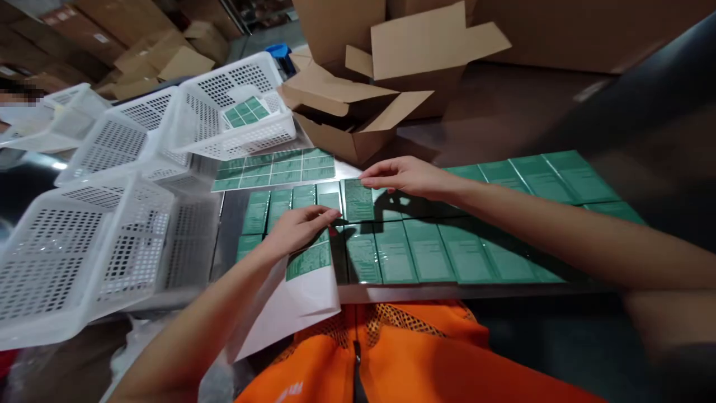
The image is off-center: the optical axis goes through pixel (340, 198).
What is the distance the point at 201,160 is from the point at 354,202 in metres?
0.603

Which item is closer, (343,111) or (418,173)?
(418,173)

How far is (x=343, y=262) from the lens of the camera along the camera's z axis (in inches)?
11.46

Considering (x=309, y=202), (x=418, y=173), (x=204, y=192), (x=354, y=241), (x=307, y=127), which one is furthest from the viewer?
(x=204, y=192)

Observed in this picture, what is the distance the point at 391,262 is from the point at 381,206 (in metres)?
0.120

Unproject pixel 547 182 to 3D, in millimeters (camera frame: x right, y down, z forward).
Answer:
(331, -33, 282)

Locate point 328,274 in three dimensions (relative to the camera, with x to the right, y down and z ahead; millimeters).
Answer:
(-14, 110, 191)

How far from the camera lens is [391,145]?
42.0 centimetres

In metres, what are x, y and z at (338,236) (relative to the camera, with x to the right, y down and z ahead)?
(-0.005, 0.090, 0.312)

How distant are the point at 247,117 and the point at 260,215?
1.594 feet

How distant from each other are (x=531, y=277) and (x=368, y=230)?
0.229 m

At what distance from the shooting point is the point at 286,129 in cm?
43.2

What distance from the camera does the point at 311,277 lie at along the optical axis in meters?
0.202

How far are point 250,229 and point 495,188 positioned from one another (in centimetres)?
39.7

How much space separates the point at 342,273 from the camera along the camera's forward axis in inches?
11.16

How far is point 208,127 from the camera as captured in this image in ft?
1.771

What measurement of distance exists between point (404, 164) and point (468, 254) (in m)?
0.199

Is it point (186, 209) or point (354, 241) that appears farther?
point (186, 209)

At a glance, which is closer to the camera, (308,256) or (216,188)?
(308,256)

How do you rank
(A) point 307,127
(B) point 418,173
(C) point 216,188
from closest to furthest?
(B) point 418,173 → (A) point 307,127 → (C) point 216,188

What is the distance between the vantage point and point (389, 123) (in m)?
0.256

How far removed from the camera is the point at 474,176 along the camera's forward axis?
1.008 ft

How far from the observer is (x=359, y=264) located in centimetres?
28.1
